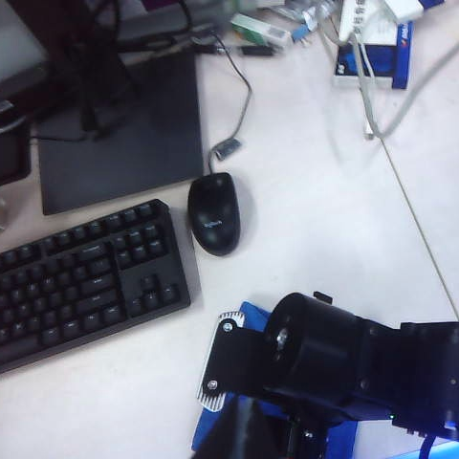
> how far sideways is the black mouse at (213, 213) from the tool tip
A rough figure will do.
It comes to 0.08 meters left.
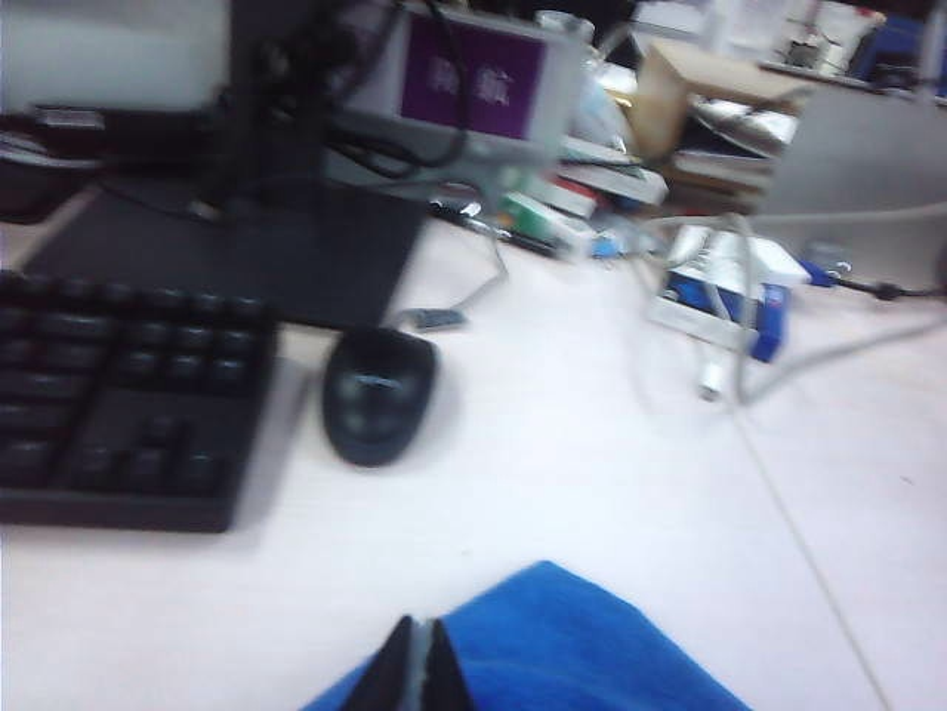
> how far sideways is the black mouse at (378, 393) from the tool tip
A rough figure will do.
It comes to 0.05 meters left.
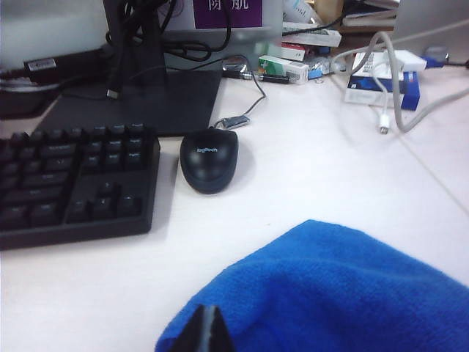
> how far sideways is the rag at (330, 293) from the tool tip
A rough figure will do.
It comes to 0.05 meters right.
